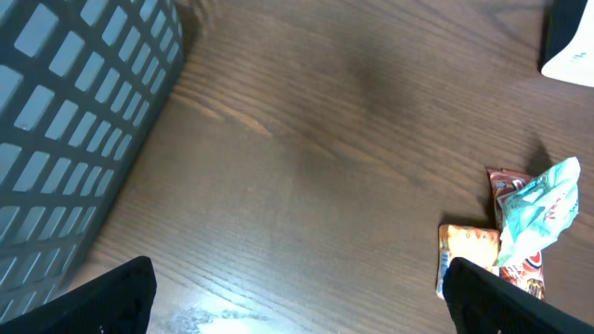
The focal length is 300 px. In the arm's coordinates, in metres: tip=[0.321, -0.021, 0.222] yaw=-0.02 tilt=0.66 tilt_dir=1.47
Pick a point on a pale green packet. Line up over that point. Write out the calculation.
Pale green packet: at (541, 205)
Where the gripper would land: (284, 242)
Offset right in the picture ~ 0.247 m
Offset up in the picture ~ 0.037 m
Picture right, in the arm's axes = (cos(yaw), sin(yaw)) = (cos(-0.02), sin(-0.02)) = (1.000, -0.020)
Picture up, in the arm's axes = (-sin(yaw), cos(yaw)) = (0.020, 1.000)
Move = offset right * picture right + offset up * picture up = 0.247 * (1.000, -0.020) + 0.037 * (0.020, 1.000) = (0.248, 0.032) m
Target = tip + move = (0.321, -0.021) + (0.248, 0.032) = (0.569, 0.011) m
Length of the move = sqrt(0.248**2 + 0.032**2) = 0.250 m
Lined up to begin with (within 0.02 m)? 0.250 >= 0.02, so no
